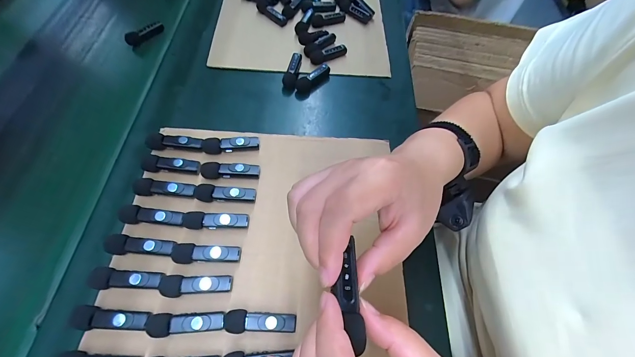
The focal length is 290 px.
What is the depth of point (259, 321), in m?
0.254
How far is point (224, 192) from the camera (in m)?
0.309
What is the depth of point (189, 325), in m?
0.248
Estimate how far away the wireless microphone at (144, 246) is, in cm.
28.0
